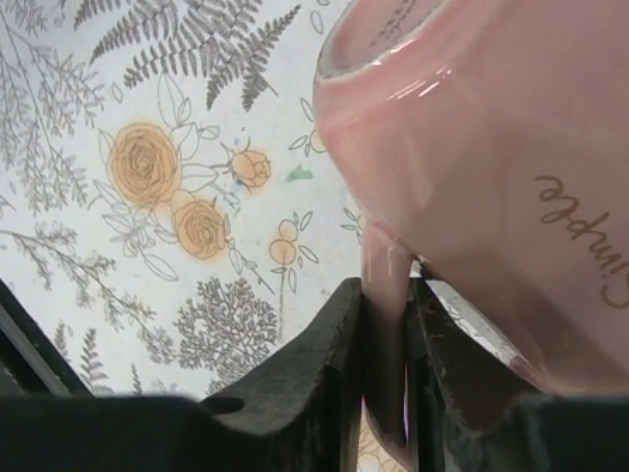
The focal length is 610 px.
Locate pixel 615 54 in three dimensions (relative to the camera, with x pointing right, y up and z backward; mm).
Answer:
(49, 29, -93)

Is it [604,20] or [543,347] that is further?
[543,347]

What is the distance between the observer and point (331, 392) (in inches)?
3.33

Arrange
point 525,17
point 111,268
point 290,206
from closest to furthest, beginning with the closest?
point 525,17 → point 290,206 → point 111,268

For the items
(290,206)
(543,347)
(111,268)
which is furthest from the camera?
(111,268)

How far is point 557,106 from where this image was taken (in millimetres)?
93

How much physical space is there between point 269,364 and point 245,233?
0.188 meters

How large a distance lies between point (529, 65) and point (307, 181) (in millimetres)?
173

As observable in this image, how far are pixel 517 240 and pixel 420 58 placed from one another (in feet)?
0.116

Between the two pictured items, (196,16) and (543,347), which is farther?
(196,16)

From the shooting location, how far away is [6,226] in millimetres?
339

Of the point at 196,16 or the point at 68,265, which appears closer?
the point at 196,16

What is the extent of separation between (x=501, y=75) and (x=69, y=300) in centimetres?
28.9

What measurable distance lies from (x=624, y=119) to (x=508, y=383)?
4.8cm

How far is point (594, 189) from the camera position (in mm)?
97

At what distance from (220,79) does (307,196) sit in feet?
0.211

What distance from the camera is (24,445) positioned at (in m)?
0.035

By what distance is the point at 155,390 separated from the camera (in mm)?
316

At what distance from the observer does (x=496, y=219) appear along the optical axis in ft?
0.332

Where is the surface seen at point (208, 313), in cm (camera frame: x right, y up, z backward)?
(-4.8, -3.6, -29.4)

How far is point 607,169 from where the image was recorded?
0.313 feet

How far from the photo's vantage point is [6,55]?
31.9 centimetres

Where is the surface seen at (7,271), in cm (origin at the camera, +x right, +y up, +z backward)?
(-16.1, -1.8, -34.4)
